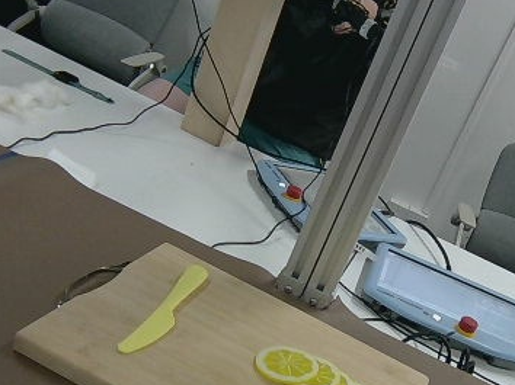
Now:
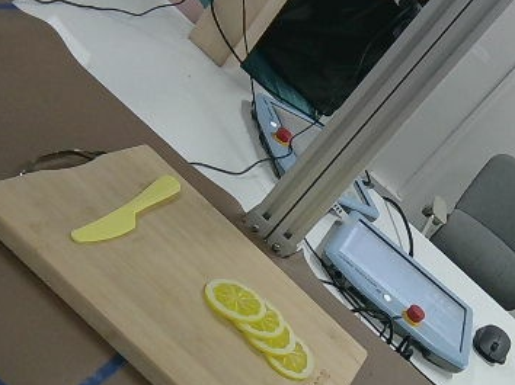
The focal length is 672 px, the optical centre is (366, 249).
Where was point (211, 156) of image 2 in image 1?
[232, 232]
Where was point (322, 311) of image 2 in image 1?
[373, 350]
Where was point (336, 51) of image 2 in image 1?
[322, 97]
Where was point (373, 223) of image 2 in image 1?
[402, 249]
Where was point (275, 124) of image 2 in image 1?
[284, 184]
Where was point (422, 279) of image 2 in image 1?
[466, 289]
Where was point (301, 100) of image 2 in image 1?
[304, 154]
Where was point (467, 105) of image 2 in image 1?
[463, 107]
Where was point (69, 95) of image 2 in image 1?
[83, 218]
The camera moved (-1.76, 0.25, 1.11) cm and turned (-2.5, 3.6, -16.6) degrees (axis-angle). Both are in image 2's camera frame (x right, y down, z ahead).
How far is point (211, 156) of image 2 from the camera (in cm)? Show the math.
Match in image 1: (232, 232)
Lens distortion: small
Corrected for the turn = (232, 232) rotated by (2.5, -3.6, 16.6) degrees = (203, 158)
Shift in x = 203 - 211 = -8 px, too small to triangulate
Depth by eye: about 108.0 cm
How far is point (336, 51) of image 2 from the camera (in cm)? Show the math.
Match in image 1: (322, 97)
Lens distortion: small
Corrected for the turn = (322, 97) rotated by (2.5, -3.6, 16.6) degrees = (330, 53)
Shift in x = 330 - 336 = -6 px, too small to triangulate
Depth by eye: about 162.4 cm
